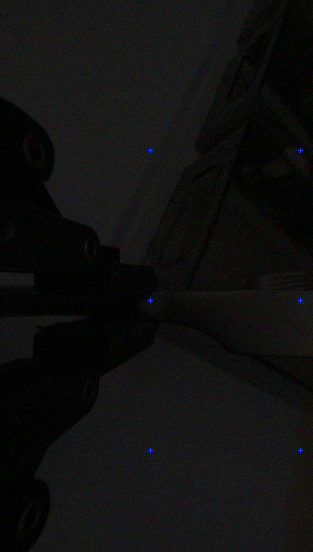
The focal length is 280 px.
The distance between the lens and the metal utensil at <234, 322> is 9 centimetres.
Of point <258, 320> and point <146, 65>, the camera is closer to point <258, 320>.
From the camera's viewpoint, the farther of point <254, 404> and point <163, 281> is point <254, 404>.
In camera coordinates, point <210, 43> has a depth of 31 centimetres.
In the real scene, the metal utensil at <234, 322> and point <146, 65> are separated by 27 centimetres, point to point.
